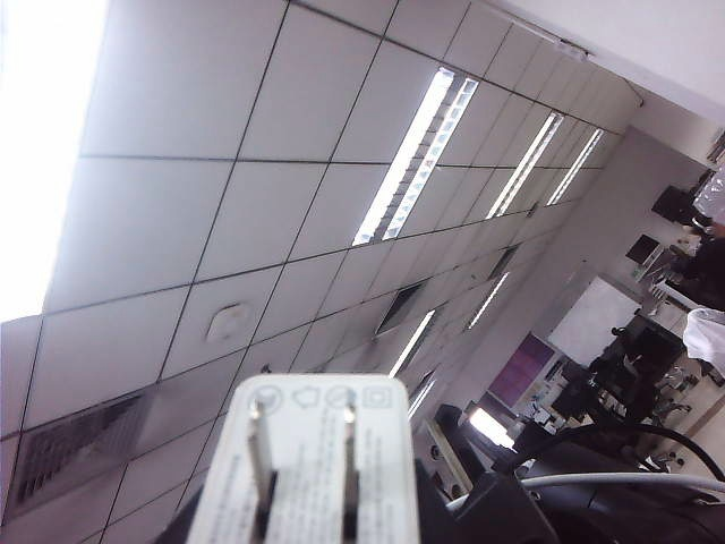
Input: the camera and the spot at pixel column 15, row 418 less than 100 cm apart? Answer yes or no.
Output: no
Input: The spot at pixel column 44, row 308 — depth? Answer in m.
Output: About 1.691 m from the camera.
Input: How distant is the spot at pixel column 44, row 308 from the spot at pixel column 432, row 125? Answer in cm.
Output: Roughly 213.8 cm.
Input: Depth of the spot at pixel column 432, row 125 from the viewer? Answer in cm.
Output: Looks like 296.7 cm.
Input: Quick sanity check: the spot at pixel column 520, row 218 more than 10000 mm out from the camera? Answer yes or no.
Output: no
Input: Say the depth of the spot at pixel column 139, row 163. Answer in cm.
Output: About 163.0 cm.
